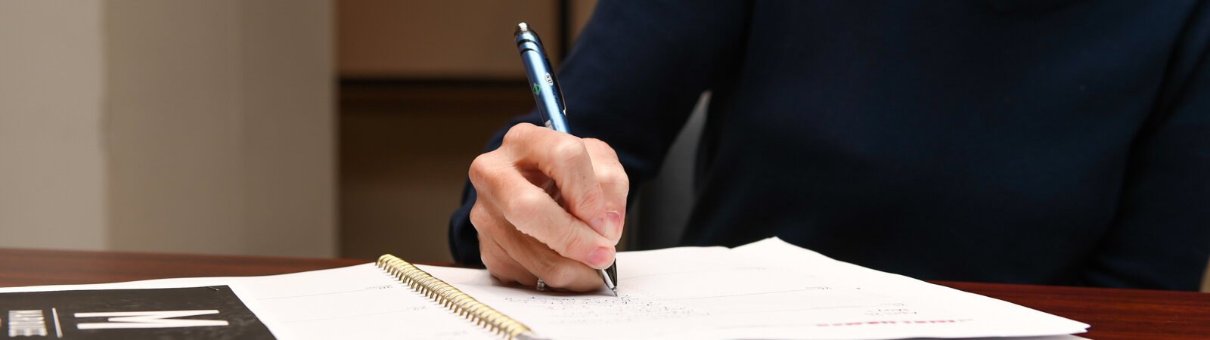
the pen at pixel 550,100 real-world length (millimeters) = 135
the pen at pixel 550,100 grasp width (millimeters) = 12
